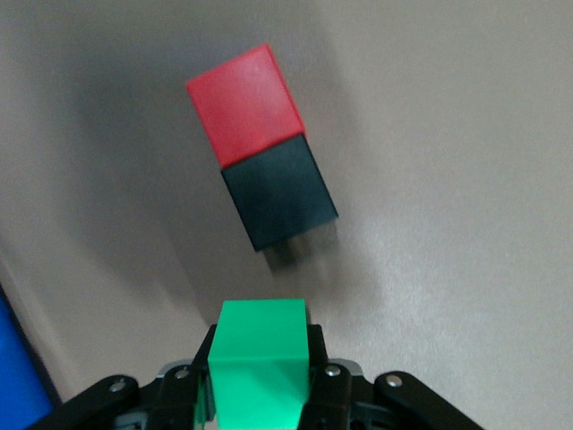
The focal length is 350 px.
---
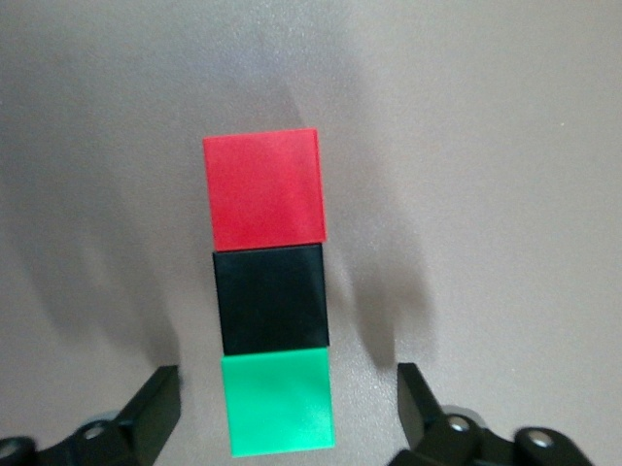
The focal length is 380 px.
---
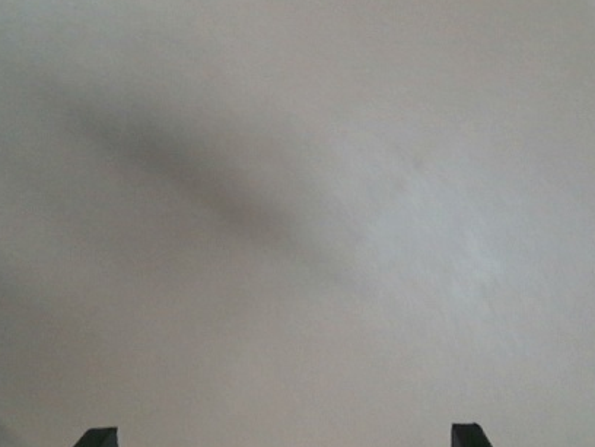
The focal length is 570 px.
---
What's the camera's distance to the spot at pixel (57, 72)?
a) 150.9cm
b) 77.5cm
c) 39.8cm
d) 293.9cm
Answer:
c)
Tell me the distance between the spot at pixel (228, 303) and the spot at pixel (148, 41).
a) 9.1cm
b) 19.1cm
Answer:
b)
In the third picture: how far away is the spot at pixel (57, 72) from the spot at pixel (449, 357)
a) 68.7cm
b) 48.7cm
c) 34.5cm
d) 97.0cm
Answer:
c)
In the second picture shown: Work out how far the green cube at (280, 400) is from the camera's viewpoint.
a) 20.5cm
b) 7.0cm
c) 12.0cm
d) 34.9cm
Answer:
c)
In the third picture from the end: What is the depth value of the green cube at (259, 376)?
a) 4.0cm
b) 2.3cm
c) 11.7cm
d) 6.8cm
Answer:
c)
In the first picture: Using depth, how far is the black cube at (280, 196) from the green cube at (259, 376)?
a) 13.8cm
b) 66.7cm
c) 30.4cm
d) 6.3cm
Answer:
d)
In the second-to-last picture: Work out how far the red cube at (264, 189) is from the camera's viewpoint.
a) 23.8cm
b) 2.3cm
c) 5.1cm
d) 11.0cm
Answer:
d)
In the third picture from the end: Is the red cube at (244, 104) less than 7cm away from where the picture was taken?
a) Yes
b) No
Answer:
b)
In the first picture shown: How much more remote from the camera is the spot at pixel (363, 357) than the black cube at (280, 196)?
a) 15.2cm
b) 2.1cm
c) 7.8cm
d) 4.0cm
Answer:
d)
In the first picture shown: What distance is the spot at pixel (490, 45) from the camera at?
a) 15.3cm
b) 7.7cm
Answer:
a)
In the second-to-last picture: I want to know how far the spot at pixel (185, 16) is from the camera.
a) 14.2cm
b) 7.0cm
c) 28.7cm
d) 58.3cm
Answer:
a)
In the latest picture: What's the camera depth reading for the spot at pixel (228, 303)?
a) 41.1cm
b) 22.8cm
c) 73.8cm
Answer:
a)
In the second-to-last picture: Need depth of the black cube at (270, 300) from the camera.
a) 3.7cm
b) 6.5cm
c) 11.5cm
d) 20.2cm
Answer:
c)
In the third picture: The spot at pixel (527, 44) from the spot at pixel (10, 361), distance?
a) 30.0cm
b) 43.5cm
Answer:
b)
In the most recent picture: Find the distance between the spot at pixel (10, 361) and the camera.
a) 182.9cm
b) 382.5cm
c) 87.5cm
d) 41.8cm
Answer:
d)
